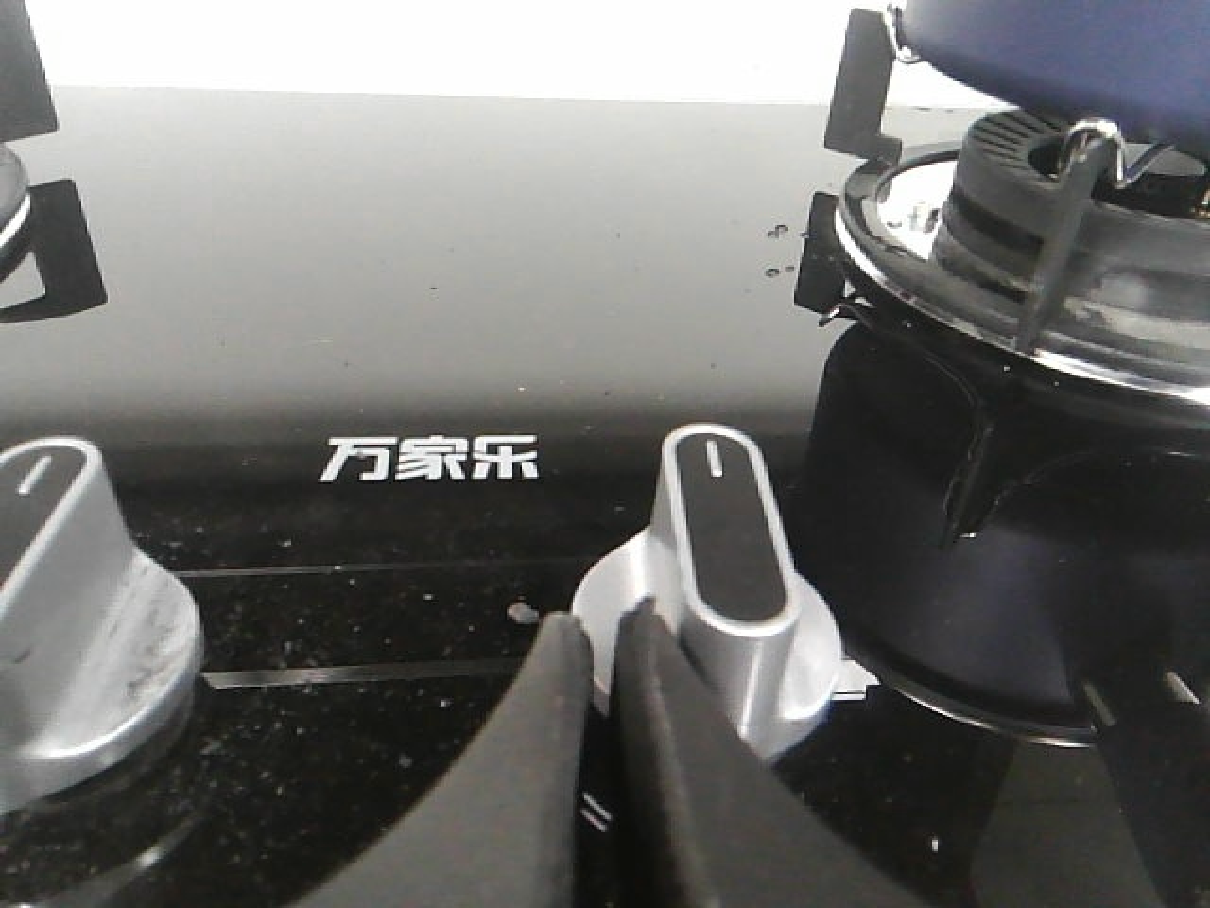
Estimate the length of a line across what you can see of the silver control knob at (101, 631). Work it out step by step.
Actual size ≈ 4.6 cm
Edge pixels: (101, 458), (101, 768)
Apparent size = 768 − 458 = 310 px
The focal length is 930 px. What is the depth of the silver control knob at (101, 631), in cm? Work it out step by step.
Depth = focal length × actual size / apparent size = 930 × 4.6 / 310 = 13.8 cm
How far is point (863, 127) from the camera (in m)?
0.343
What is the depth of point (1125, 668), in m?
0.171
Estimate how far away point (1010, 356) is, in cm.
25.3
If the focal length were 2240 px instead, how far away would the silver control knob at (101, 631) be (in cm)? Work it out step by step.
Depth = focal length × actual size / apparent size = 2240 × 4.6 / 310 = 33.2 cm
